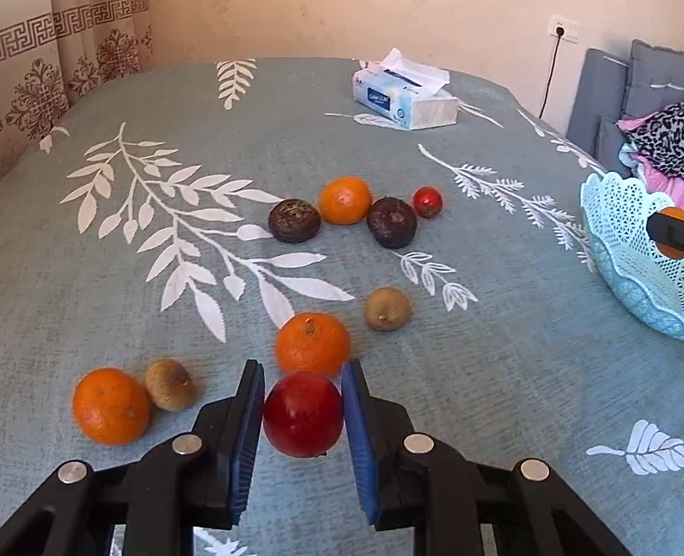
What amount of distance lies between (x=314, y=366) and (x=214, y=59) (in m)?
1.167

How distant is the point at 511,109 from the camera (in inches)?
22.88

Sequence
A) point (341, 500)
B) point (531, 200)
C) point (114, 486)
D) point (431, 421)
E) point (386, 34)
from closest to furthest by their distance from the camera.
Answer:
point (114, 486), point (341, 500), point (431, 421), point (531, 200), point (386, 34)

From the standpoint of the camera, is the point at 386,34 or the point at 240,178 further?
the point at 386,34

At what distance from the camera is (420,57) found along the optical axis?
116.1 centimetres

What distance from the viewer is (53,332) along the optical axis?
19.3cm

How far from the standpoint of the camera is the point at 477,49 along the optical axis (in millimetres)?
1170

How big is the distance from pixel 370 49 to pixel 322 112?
0.848 m

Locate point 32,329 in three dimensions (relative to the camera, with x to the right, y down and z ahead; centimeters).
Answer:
(-19.9, 3.5, 18.8)

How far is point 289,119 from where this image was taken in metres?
0.440

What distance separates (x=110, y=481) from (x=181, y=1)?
4.105 ft

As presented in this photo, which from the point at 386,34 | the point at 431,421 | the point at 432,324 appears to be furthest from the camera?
the point at 386,34

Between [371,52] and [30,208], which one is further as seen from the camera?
[371,52]

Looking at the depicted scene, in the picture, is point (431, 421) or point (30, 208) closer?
point (431, 421)

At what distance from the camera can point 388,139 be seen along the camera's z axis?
0.427 meters

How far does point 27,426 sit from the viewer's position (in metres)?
0.146

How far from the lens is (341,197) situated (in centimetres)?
29.1

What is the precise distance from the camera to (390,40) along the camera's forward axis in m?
1.101

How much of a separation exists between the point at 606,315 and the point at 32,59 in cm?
76.5

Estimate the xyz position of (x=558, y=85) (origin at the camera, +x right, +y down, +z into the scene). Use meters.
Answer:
(0.953, -0.808, 1.317)

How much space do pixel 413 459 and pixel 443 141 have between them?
43.9cm

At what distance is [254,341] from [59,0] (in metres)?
0.639

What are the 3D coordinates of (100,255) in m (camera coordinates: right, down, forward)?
(-0.182, -0.017, 0.251)
